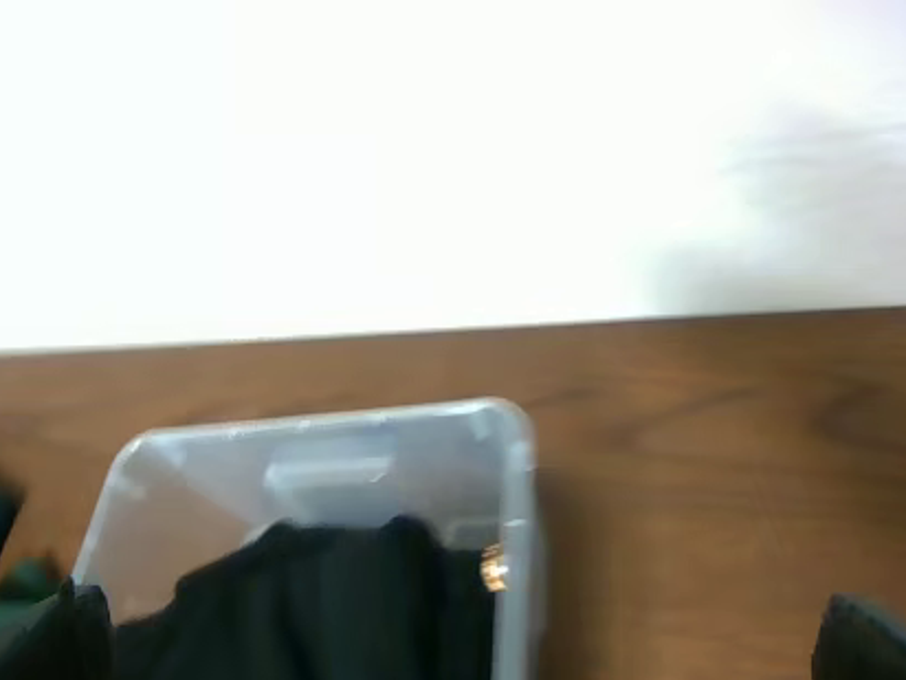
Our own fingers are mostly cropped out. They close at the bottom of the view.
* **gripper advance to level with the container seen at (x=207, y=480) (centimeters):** 34
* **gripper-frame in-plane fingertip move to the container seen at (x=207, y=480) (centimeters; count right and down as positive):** -18, 19
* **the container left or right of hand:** left
